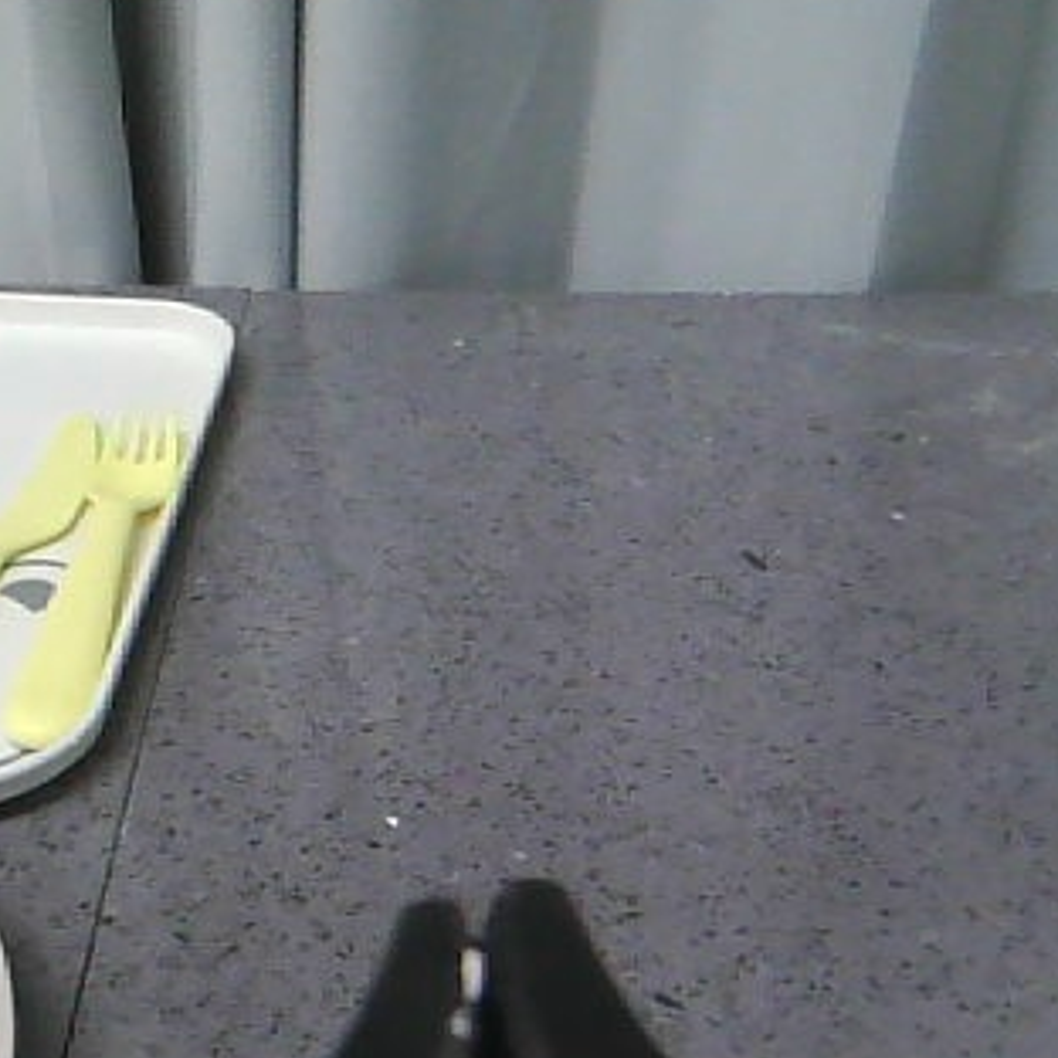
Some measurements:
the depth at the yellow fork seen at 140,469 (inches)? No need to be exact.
Approximately 20 inches.

